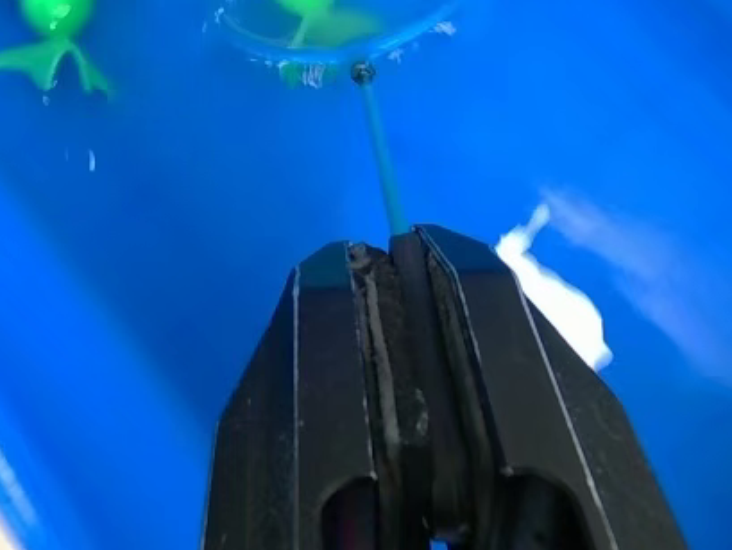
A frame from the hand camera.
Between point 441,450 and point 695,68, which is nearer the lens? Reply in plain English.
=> Comparing how far point 695,68 and point 441,450 are from the camera, the nearer is point 441,450.
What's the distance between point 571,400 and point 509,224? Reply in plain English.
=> As the crow flies, point 571,400 to point 509,224 is 0.107m.
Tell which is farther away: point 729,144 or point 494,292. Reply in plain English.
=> Between point 729,144 and point 494,292, the greater distance from the camera belongs to point 729,144.
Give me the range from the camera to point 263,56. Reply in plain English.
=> From where the picture was taken, point 263,56 is about 0.171m away.
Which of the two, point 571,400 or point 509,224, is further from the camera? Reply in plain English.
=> Between point 571,400 and point 509,224, the more distant from the lens is point 509,224.
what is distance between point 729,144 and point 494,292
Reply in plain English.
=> A straight line from point 729,144 to point 494,292 would be 0.126m long.
